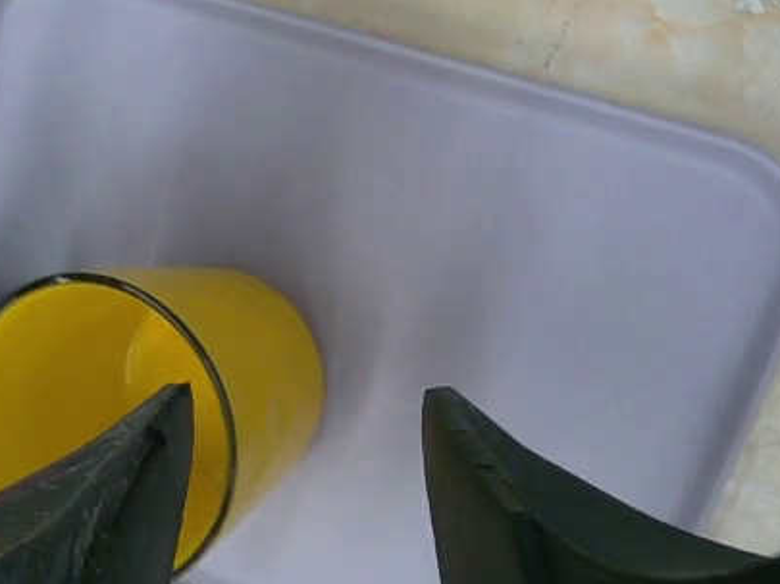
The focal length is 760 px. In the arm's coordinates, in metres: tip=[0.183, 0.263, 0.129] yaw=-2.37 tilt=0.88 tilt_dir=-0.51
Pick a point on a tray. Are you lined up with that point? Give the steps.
Tray: pixel (586, 263)
Where the gripper would land, going straight down: (419, 344)
Gap right in the image ≈ 0.053 m
Gap up in the image ≈ 0.028 m
Image right, in the arm's axes = (cos(yaw), sin(yaw)) = (cos(-2.37), sin(-2.37)) = (-0.717, -0.697)
Image up, in the arm's axes = (-sin(yaw), cos(yaw)) = (0.697, -0.717)
Move = gap right × image right + gap up × image up = 0.053 × (-0.717, -0.697) + 0.028 × (0.697, -0.717) = (-0.018, -0.057) m
New position = tip + move = (0.183, 0.263) + (-0.018, -0.057) = (0.165, 0.206) m
Length of the move = √((-0.018)² + (-0.057)²) = 0.060 m
Lined up (within 0.02 m)? 0.060 ≥ 0.02, so no
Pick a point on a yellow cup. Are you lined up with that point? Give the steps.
Yellow cup: pixel (81, 344)
Where the gripper would land, going straight down: (419, 344)
Gap right in the image ≈ -0.105 m
Gap up in the image ≈ -0.001 m
Image right, in the arm's axes = (cos(yaw), sin(yaw)) = (cos(-2.37), sin(-2.37)) = (-0.717, -0.697)
Image up, in the arm's axes = (-sin(yaw), cos(yaw)) = (0.697, -0.717)
Move = gap right × image right + gap up × image up = -0.105 × (-0.717, -0.697) + (-0.001) × (0.697, -0.717) = (0.075, 0.074) m
New position = tip + move = (0.183, 0.263) + (0.075, 0.074) = (0.258, 0.337) m
Length of the move = √(0.075² + 0.074²) = 0.105 m
Lined up (within 0.02 m)? 0.105 ≥ 0.02, so no
